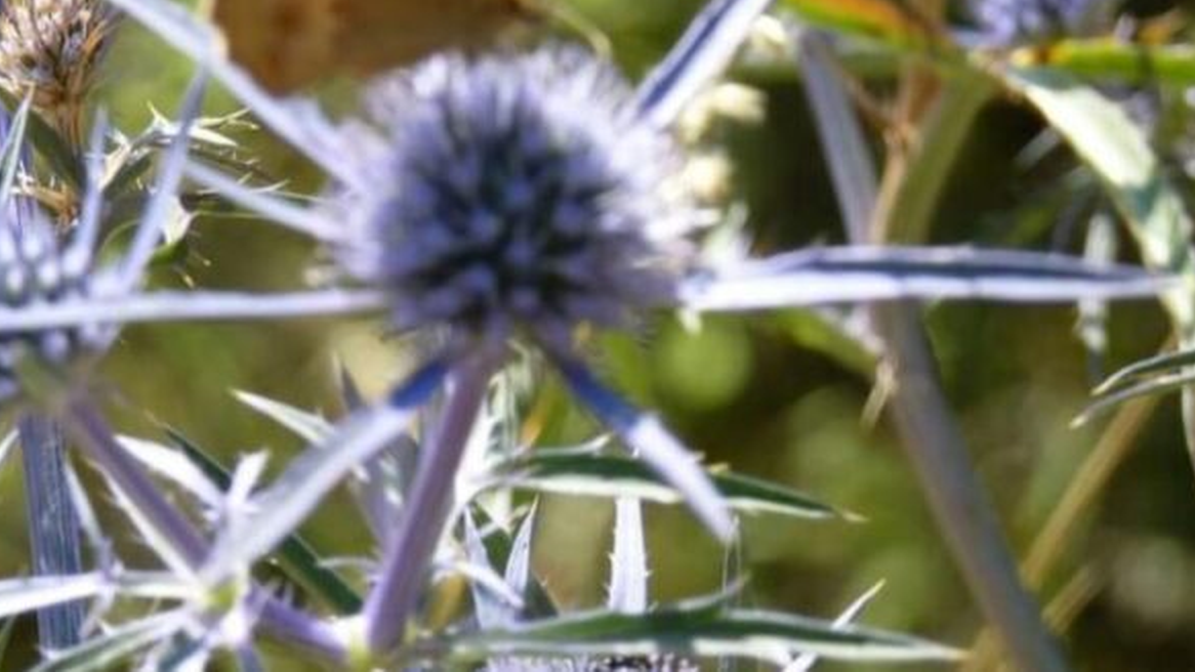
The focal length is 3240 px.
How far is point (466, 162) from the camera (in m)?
0.17
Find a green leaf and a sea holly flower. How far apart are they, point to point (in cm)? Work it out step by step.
Green leaf: pixel (644, 484), depth ≈ 16.6 cm
Sea holly flower: pixel (533, 240), depth ≈ 16.7 cm
Offset across the image ≈ 1.4 cm
Depth offset = 16.7 - 16.6 = 0.1 cm
Straight-line distance = √(offset across the image² + depth offset²) = √(1.4² + 0.1²) = 1.4 cm
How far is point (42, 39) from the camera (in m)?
0.20
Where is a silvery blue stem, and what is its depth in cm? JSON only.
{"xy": [429, 505], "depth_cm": 16.0}
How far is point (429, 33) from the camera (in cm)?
17.6
